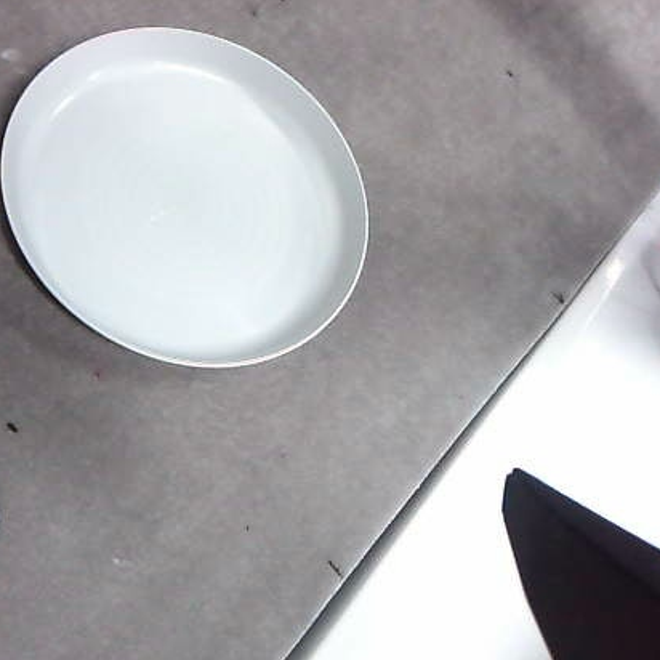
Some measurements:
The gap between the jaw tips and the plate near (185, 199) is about 26.6 cm.
